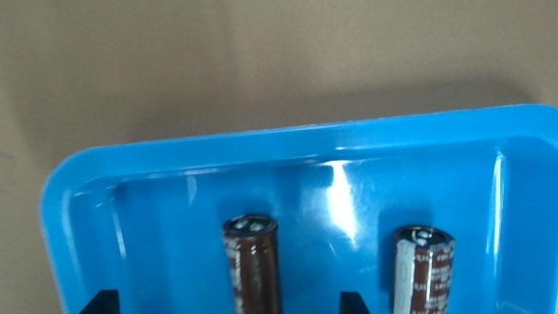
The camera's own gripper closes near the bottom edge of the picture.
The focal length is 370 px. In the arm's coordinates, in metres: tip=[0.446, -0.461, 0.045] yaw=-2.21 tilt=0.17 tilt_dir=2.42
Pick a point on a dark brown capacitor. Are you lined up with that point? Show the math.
Dark brown capacitor: at (251, 239)
Spot straight below the gripper: (233, 281)
Offset right in the image ≈ 0.010 m
Offset up in the image ≈ 0.025 m
Image right, in the arm's axes = (cos(yaw), sin(yaw)) = (cos(-2.21), sin(-2.21)) = (-0.597, -0.803)
Image up, in the arm's axes = (-sin(yaw), cos(yaw)) = (0.803, -0.597)
Move = offset right · image right + offset up · image up = 0.010 · (-0.597, -0.803) + 0.025 · (0.803, -0.597) = (0.014, -0.023) m
New position = tip + move = (0.446, -0.461) + (0.014, -0.023) = (0.460, -0.484) m
Length of the move = √(0.014² + (-0.023)²) = 0.027 m
Lined up (within 0.02 m)? 0.027 ≥ 0.02, so no
